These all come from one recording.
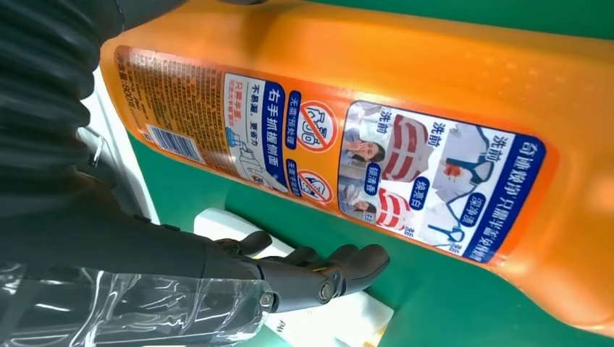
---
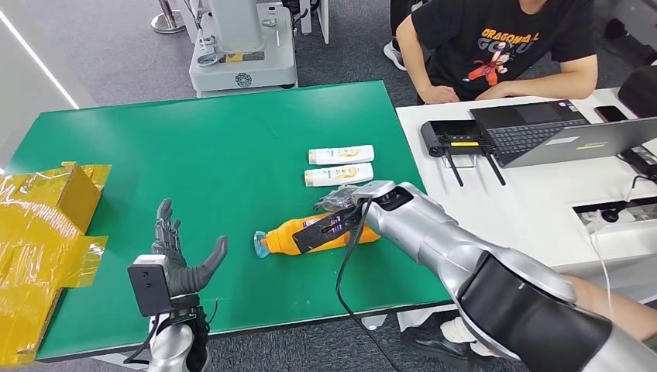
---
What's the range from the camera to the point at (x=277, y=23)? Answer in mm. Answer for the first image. 111 millimeters
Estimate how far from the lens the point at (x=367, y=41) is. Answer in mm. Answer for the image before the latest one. 101 millimeters
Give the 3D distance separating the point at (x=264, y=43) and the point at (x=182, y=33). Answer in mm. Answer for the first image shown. 36 millimeters
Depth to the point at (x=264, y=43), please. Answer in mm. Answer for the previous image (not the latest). 113 millimeters
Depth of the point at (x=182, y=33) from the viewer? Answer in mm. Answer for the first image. 123 millimeters
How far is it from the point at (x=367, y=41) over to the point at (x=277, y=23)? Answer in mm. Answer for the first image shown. 34 millimeters
